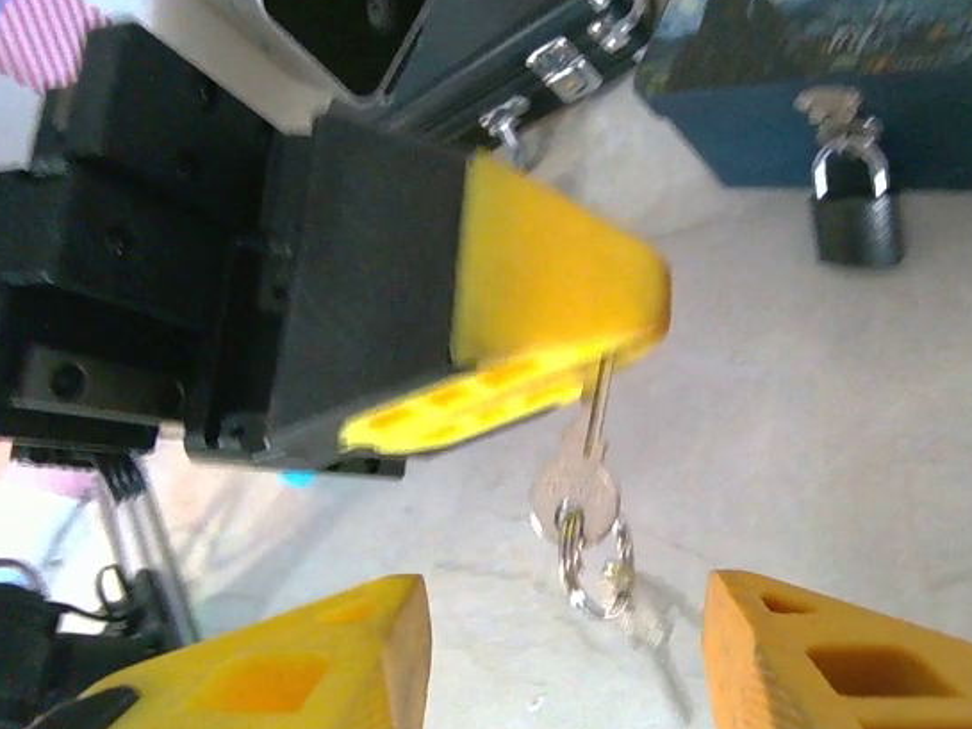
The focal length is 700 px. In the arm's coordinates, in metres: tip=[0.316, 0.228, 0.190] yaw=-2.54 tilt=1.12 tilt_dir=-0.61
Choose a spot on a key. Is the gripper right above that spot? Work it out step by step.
Key: pixel (591, 453)
Going straight down, the gripper lands at: (897, 701)
Gap right in the image: about -0.005 m
Gap up in the image: about 0.029 m
Image right, in the arm's axes = (cos(yaw), sin(yaw)) = (cos(-2.54), sin(-2.54)) = (-0.824, -0.566)
Image up, in the arm's axes = (-sin(yaw), cos(yaw)) = (0.566, -0.824)
Move = gap right * image right + gap up * image up = -0.005 * (-0.824, -0.566) + 0.029 * (0.566, -0.824) = (0.021, -0.021) m
Target = tip + move = (0.316, 0.228) + (0.021, -0.021) = (0.337, 0.207) m
Length of the move = sqrt(0.021^2 + (-0.021)^2) = 0.030 m
Lined up (within 0.02 m)? 0.030 >= 0.02, so no
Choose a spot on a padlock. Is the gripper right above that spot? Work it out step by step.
Padlock: pixel (856, 218)
Going straight down, the gripper lands at: (897, 701)
Gap right in the image: about 0.031 m, after correcting for the viewing angle (in raw pixels, the point is left of the landing spot)
Gap up in the image: about 0.160 m
Image right, in the arm's axes = (cos(yaw), sin(yaw)) = (cos(-2.54), sin(-2.54)) = (-0.824, -0.566)
Image up, in the arm's axes = (-sin(yaw), cos(yaw)) = (0.566, -0.824)
Move = gap right * image right + gap up * image up = 0.031 * (-0.824, -0.566) + 0.160 * (0.566, -0.824) = (0.065, -0.149) m
Target = tip + move = (0.316, 0.228) + (0.065, -0.149) = (0.381, 0.079) m
Length of the move = sqrt(0.065^2 + (-0.149)^2) = 0.163 m
Lined up (within 0.02 m)? 0.163 >= 0.02, so no
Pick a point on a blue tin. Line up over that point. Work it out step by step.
Blue tin: pixel (919, 43)
Going straight down, the gripper lands at: (897, 701)
Gap right in the image: about 0.068 m
Gap up in the image: about 0.174 m
Image right, in the arm's axes = (cos(yaw), sin(yaw)) = (cos(-2.54), sin(-2.54)) = (-0.824, -0.566)
Image up, in the arm's axes = (-sin(yaw), cos(yaw)) = (0.566, -0.824)
Move = gap right * image right + gap up * image up = 0.068 * (-0.824, -0.566) + 0.174 * (0.566, -0.824) = (0.042, -0.182) m
Target = tip + move = (0.316, 0.228) + (0.042, -0.182) = (0.358, 0.046) m
Length of the move = sqrt(0.042^2 + (-0.182)^2) = 0.187 m
Already lined up (within 0.02 m)? 0.187 >= 0.02, so no
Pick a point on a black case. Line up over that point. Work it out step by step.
Black case: pixel (509, 43)
Going straight down, the gripper lands at: (897, 701)
Gap right in the image: about -0.112 m
Gap up in the image: about 0.337 m
Image right, in the arm's axes = (cos(yaw), sin(yaw)) = (cos(-2.54), sin(-2.54)) = (-0.824, -0.566)
Image up, in the arm's axes = (-sin(yaw), cos(yaw)) = (0.566, -0.824)
Move = gap right * image right + gap up * image up = -0.112 * (-0.824, -0.566) + 0.337 * (0.566, -0.824) = (0.283, -0.214) m
Target = tip + move = (0.316, 0.228) + (0.283, -0.214) = (0.599, 0.014) m
Length of the move = sqrt(0.283^2 + (-0.214)^2) = 0.355 m
Already lined up (within 0.02 m)? 0.355 >= 0.02, so no
